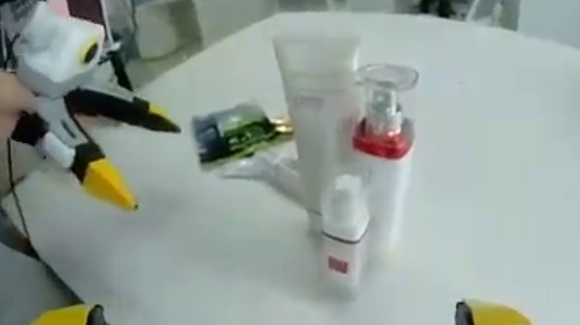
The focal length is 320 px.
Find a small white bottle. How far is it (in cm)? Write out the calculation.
Location: (346, 218)
Endpoints: (322, 233), (366, 233)
Apparent size = 366 - 322 = 44 px
True size ~ 2.8 cm
Distance = focal length * true size / apparent size = 320 * 2.8 / 44 = 20.4 cm
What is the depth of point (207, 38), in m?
2.919
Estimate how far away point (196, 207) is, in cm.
36.1
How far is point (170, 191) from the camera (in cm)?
39.1
